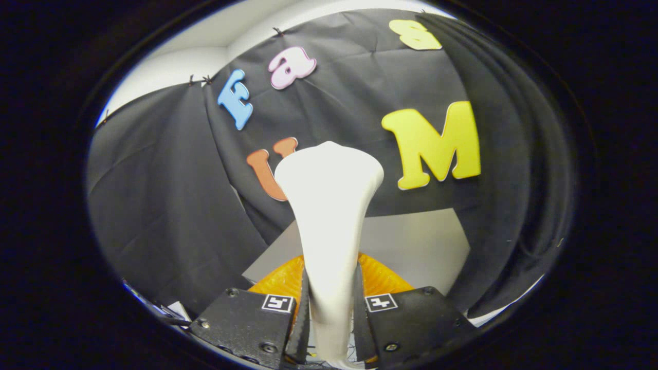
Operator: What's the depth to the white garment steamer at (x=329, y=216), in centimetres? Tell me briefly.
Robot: Approximately 11.8 cm.
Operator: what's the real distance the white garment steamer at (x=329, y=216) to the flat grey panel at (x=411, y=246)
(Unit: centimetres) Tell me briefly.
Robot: Roughly 25.7 cm.
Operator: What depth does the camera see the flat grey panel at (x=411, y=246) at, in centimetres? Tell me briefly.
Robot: Roughly 28.4 cm.
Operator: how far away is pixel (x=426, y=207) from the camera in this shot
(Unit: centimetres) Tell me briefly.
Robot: It's about 55.3 cm away.
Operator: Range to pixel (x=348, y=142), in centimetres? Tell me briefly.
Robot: Close to 55.6 cm.
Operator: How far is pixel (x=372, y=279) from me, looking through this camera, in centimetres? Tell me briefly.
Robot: I'd estimate 9.2 cm.
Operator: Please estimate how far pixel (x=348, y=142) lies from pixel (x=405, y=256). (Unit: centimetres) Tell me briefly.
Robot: Estimated: 44.6 cm.
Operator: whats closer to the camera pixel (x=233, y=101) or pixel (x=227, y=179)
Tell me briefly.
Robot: Pixel (x=233, y=101) is in front.
